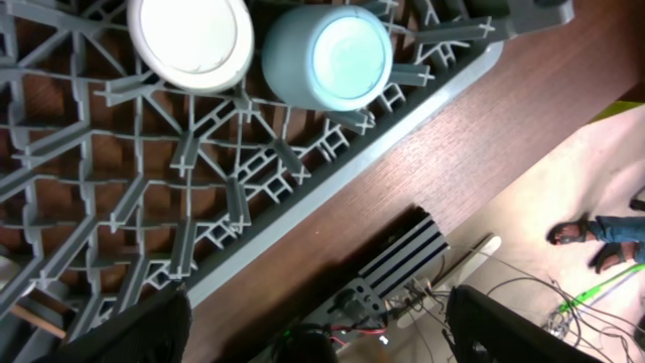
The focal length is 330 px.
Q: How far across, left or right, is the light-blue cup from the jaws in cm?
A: 0.4 cm right
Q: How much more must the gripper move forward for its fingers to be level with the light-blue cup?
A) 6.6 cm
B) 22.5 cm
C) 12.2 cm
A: C)
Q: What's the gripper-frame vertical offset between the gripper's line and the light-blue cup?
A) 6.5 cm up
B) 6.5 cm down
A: A)
